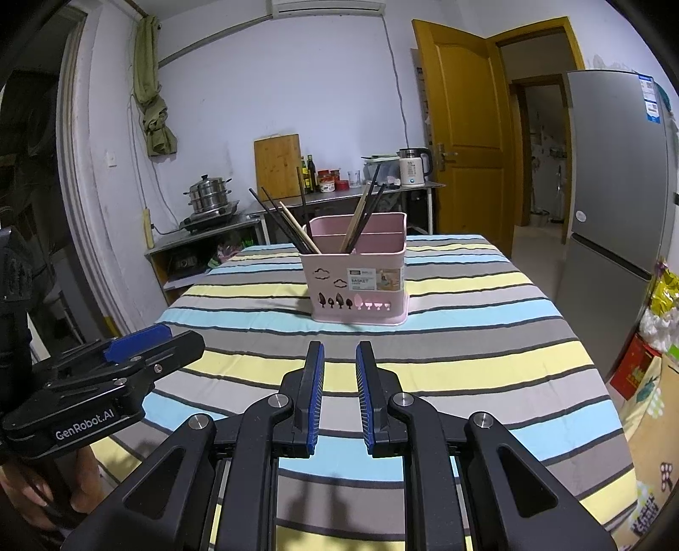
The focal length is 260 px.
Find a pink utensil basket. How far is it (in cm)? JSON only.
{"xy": [359, 288], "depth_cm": 35.6}
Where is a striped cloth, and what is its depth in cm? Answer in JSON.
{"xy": [482, 341], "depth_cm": 29.4}
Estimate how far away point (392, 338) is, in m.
0.337
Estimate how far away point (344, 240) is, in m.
0.360
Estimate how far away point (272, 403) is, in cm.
7.6
